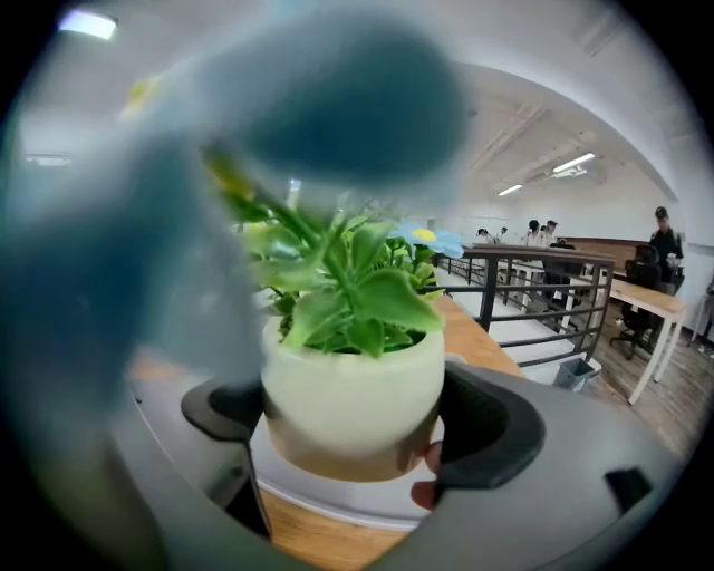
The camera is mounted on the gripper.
Camera-to-spot at column 485, row 157 range?
[A] 3.41 meters [B] 1.59 meters
=> A
distance camera the spot at column 491, row 320
[A] 1.70 meters [B] 0.86 meters
=> B
In the actual world, the spot at column 485, row 157 is how far from the spot at column 491, row 320?
[A] 11.10 meters [B] 15.99 meters [C] 7.71 meters [D] 5.35 meters
=> D
